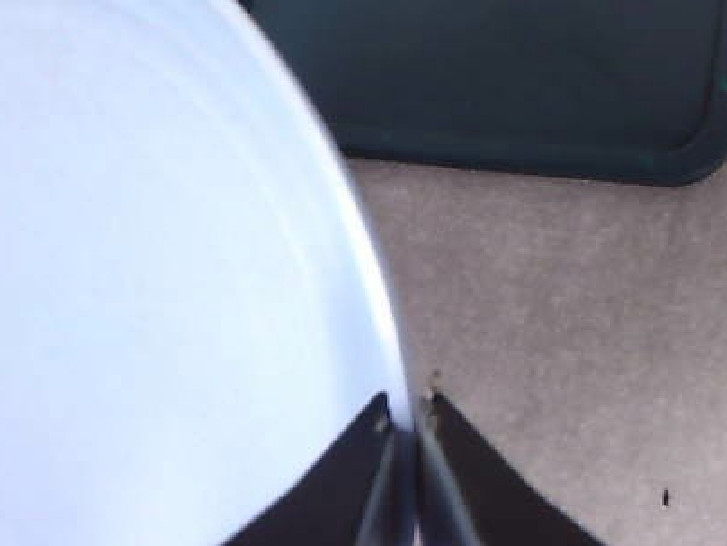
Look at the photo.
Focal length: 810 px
| nearer item, the blue plate at pixel [71, 262] vs the point at [344, 31] | blue plate at pixel [71, 262] |
| direct distance the point at [220, 451]–the blue plate at pixel [71, 262] (cm) | 5 |
| the point at [254, 363] depth (from camera) (cm) | 16 |
